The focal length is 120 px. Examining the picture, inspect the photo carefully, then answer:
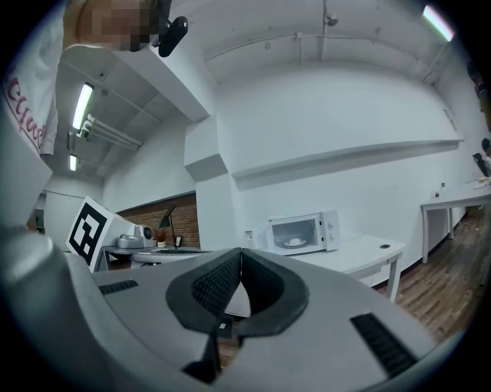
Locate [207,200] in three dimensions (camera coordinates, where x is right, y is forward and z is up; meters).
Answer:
(-0.356, 1.085, -0.080)

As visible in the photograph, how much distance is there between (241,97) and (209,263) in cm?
167.2

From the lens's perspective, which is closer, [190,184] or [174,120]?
[190,184]

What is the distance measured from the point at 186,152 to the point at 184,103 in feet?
1.593

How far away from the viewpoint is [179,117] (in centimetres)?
159.5

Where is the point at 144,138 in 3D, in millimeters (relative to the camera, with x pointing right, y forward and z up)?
(-2206, 1952, 1191)

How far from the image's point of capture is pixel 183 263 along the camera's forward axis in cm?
7.5

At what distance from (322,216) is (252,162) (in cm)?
70.6

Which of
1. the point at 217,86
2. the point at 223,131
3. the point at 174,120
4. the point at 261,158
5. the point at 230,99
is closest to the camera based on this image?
the point at 261,158

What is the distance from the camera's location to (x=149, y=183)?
1.576 meters

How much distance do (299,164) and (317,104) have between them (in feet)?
2.279

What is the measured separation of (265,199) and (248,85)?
1515 millimetres

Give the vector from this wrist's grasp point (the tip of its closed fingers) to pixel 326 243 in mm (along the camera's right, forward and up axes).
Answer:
(497, 462, -251)

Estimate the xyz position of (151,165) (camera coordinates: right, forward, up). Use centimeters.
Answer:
(-158.0, 163.5, 47.2)

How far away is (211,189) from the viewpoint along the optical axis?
1.087 m

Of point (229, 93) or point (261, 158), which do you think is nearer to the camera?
point (261, 158)

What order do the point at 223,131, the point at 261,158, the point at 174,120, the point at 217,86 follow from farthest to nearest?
the point at 174,120, the point at 217,86, the point at 223,131, the point at 261,158

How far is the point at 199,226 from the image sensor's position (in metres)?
1.073

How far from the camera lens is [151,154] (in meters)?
1.695

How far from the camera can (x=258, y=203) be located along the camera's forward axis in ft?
3.646

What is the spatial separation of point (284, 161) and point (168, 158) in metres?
1.569

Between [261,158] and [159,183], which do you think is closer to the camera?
[261,158]

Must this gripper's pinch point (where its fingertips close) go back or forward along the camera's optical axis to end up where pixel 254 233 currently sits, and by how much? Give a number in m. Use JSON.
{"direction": "forward", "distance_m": 0.314}

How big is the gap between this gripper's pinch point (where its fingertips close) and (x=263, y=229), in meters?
0.455

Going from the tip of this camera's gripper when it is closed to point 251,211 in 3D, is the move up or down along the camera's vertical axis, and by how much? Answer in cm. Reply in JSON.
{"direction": "down", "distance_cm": 13.4}

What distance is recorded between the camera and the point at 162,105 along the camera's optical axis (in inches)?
60.30

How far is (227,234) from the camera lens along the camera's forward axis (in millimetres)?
964
